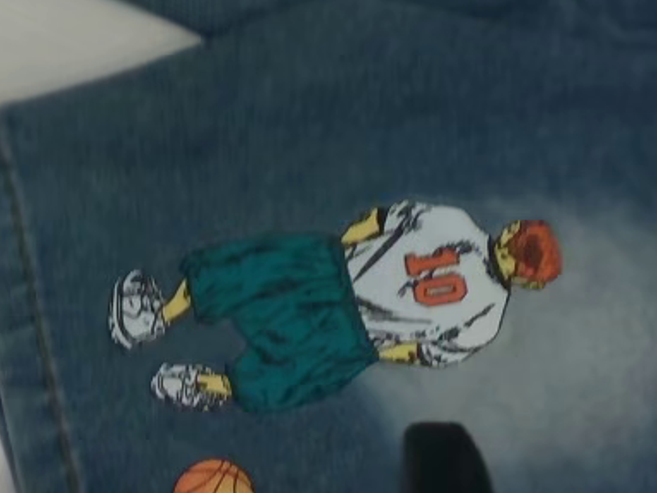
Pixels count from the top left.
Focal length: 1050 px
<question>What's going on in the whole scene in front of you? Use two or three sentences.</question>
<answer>A piece of blue denim fabric fills most of the view, with a line of stitching along the left side and a pale surface showing at the upper left. Printed on it is a person lying sideways in the view, seen from behind, wearing a red cap, a white shirt, green shorts and white shoes. Part of an orange basketball and a dark, blurry shape appear at the bottom.</answer>
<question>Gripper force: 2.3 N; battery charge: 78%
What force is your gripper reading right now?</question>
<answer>My gripper force reading is 2.3 N.</answer>
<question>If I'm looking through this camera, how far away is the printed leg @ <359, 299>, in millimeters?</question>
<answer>321 mm</answer>
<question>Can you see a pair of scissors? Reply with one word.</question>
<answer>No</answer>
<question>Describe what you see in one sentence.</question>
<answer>A piece of blue denim printed with a cartoon figure in a white number 10 shirt and green shorts, with part of a basketball near the bottom edge.</answer>
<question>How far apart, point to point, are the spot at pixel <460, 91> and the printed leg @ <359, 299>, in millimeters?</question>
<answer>77 mm</answer>
